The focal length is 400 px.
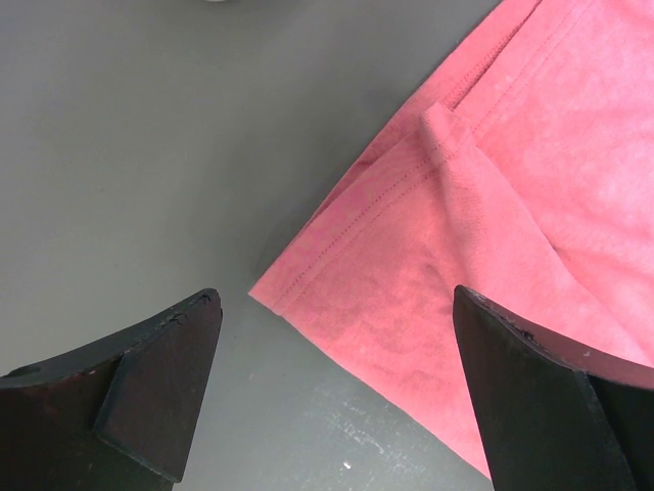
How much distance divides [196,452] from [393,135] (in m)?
0.184

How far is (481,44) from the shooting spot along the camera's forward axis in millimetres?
194

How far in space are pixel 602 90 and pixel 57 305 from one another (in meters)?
0.288

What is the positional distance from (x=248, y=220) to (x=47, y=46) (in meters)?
0.122

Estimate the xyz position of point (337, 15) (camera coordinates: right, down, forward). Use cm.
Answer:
(0.3, -11.1, 19.0)

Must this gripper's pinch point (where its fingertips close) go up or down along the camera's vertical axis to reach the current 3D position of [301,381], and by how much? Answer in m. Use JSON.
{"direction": "down", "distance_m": 0.048}

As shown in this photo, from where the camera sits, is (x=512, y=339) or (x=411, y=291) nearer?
(x=512, y=339)

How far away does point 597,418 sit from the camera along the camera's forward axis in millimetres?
66

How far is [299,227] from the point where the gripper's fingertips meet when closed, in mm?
57

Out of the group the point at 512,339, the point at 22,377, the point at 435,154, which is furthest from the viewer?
the point at 435,154

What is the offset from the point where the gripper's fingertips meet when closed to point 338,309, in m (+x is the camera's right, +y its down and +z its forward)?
(0.002, 0.011, 0.044)

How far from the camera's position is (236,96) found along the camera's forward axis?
7.45 inches

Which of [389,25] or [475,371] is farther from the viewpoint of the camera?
[389,25]

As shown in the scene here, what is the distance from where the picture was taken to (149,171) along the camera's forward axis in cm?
18.8

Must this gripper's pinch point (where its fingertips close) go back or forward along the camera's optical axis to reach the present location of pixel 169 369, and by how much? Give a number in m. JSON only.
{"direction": "back", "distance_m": 0.044}

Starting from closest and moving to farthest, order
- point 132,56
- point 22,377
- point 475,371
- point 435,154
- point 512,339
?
point 22,377 < point 512,339 < point 475,371 < point 435,154 < point 132,56

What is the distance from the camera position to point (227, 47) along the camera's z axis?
0.616 feet

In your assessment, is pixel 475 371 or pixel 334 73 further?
pixel 334 73

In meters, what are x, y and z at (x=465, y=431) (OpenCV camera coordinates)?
(0.068, 0.095, 0.203)

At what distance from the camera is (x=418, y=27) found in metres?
0.193

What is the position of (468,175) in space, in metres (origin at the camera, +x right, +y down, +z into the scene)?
(0.055, -0.029, 0.161)

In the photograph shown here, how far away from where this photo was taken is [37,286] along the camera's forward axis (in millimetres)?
187

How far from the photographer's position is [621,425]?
6.0cm

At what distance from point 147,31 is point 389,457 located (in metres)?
0.240

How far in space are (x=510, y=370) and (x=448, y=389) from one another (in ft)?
0.364

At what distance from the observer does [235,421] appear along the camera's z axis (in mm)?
197

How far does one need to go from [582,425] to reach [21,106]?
24.0cm
